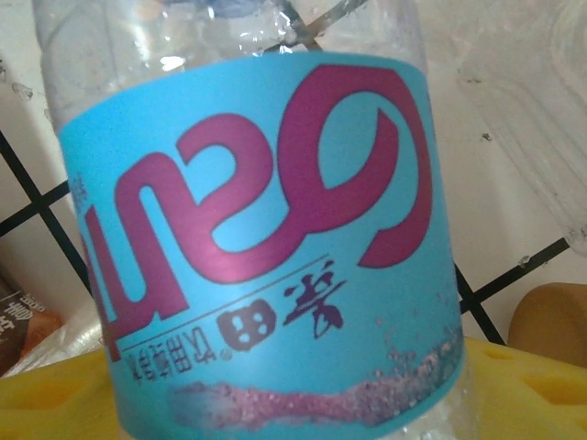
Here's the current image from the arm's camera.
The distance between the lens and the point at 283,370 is 1.8in.
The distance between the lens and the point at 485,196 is 4.5in.
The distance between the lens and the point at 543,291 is 4.0in.
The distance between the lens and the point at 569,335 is 3.3in.
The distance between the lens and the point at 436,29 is 4.4in.
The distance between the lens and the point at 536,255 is 4.5in.
